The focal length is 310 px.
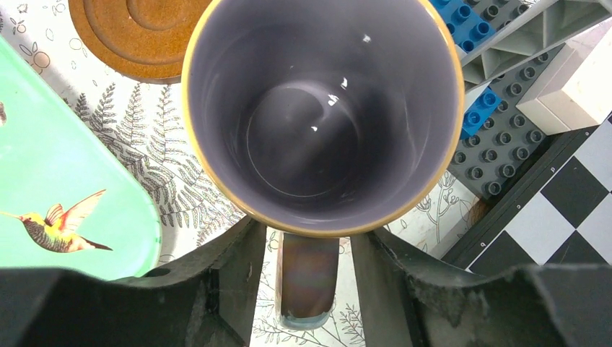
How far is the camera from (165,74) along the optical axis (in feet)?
0.669

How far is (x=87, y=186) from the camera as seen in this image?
0.202 meters

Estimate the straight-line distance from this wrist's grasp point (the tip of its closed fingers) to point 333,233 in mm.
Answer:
63

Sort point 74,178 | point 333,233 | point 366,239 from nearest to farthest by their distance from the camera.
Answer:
point 333,233, point 366,239, point 74,178

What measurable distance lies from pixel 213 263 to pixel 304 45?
90 millimetres

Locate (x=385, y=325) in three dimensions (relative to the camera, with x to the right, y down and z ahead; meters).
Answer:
(0.020, 0.040, 0.083)

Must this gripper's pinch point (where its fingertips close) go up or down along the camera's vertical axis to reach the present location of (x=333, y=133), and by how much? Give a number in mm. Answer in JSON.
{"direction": "up", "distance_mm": 39}

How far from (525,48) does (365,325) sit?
13.3 centimetres

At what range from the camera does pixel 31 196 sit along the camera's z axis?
199 millimetres

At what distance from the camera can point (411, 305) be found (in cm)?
6.1

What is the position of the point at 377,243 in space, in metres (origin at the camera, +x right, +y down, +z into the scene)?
(0.021, 0.021, 0.097)

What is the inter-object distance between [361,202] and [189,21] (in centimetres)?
17.7

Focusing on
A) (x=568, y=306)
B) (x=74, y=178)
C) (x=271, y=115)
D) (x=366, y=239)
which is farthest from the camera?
(x=74, y=178)

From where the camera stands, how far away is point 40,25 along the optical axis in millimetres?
208

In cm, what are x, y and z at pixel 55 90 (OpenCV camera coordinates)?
(-17.0, -5.8, 20.6)

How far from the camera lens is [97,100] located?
0.208 meters

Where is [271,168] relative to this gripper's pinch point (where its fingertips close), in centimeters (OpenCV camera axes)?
(-1.7, -2.2, 0.2)

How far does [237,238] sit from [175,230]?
126 mm

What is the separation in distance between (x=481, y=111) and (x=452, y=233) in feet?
0.281

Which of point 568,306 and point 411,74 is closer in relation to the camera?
point 568,306

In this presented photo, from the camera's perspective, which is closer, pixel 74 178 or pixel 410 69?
pixel 410 69

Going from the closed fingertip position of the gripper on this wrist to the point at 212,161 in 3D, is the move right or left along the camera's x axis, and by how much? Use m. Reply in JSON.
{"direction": "left", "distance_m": 0.027}

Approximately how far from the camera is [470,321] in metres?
0.046

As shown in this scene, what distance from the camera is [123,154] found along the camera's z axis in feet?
0.683

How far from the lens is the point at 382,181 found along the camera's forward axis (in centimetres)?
12.2

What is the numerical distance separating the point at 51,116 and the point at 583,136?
1.167ft

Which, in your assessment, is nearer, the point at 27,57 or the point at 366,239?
the point at 366,239
